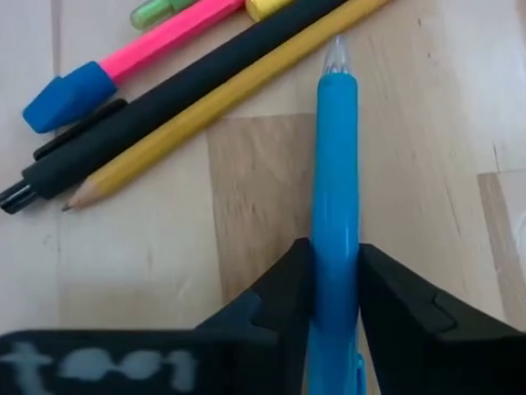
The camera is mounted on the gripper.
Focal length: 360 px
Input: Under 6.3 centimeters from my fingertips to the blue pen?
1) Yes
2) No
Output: 1)
